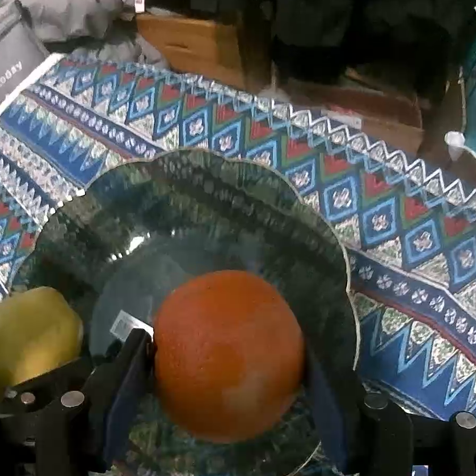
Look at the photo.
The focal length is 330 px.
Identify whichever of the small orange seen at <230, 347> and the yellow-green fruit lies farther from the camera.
The farther one is the yellow-green fruit.
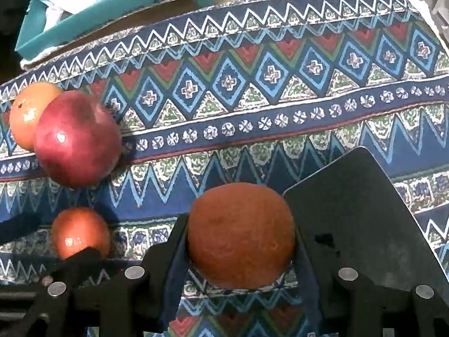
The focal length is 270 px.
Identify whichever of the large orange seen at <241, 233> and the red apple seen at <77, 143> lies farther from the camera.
The farther one is the red apple.
